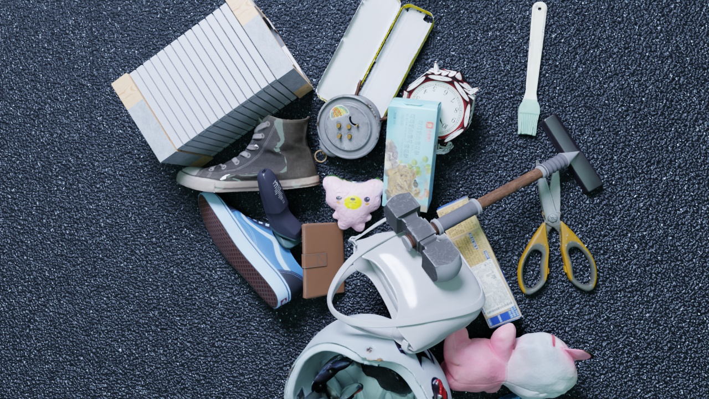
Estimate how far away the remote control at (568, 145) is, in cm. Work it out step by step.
Edge pixels: (548, 116), (594, 189)
Actual size parallel to the image plane ~ 13.8 cm
Apparent size = sqrt((594 - 548)**2 + (189 - 116)**2) = 86 px
Focal length ~ 510 px
Depth = focal length * actual size / apparent size = 510 * 13.8 / 86 = 81.8 cm
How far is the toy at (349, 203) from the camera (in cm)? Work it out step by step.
Edge pixels: (322, 184), (383, 184)
Actual size parallel to the image plane ~ 10.1 cm
Apparent size = 383 - 322 = 61 px
Depth = focal length * actual size / apparent size = 510 * 10.1 / 61 = 84.4 cm
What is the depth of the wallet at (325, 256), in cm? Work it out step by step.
Edge pixels: (321, 223), (321, 296)
Actual size parallel to the image plane ~ 12.2 cm
Apparent size = 296 - 223 = 73 px
Depth = focal length * actual size / apparent size = 510 * 12.2 / 73 = 85.2 cm
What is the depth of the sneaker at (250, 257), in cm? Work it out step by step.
Edge pixels: (202, 192), (293, 298)
Actual size parallel to the image plane ~ 23.7 cm
Apparent size = sqrt((293 - 202)**2 + (298 - 192)**2) = 140 px
Depth = focal length * actual size / apparent size = 510 * 23.7 / 140 = 86.3 cm
